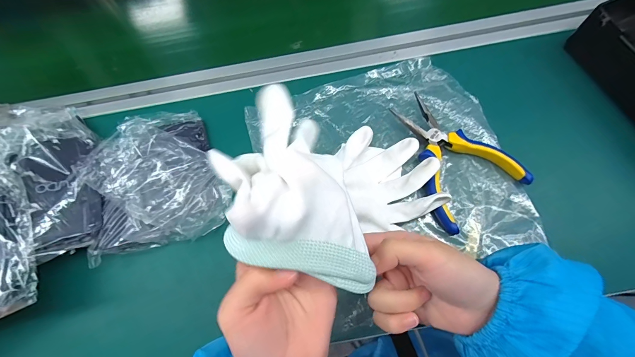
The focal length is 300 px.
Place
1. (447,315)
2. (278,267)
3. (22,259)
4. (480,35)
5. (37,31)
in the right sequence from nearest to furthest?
(278,267), (447,315), (22,259), (480,35), (37,31)

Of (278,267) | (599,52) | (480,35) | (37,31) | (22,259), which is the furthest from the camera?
(37,31)

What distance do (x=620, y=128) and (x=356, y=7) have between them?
33.25 inches

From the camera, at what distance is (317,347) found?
0.625 ft

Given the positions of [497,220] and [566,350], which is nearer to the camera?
[566,350]

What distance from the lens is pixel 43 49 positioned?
3.017 feet

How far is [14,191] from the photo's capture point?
28.2 cm

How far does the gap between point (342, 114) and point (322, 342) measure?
9.69 inches

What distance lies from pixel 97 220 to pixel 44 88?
82.9 centimetres

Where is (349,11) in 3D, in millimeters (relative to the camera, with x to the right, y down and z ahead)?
(108, -552, 995)

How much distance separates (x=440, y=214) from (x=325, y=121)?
163 millimetres

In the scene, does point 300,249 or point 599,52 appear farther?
point 599,52

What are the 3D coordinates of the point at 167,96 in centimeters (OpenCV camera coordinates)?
(-20.1, -11.0, 40.3)

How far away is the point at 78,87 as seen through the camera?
90.7 cm

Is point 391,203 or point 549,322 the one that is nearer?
point 549,322

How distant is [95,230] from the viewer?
0.30 m

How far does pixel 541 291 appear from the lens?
0.19 meters

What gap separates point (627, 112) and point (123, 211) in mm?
561

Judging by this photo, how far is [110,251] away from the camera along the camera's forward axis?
11.78 inches

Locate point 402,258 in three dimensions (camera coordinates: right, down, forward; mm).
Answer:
(60, 56, 210)

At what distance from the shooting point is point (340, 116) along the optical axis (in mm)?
357

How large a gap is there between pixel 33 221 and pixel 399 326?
341 millimetres

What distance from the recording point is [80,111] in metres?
0.38
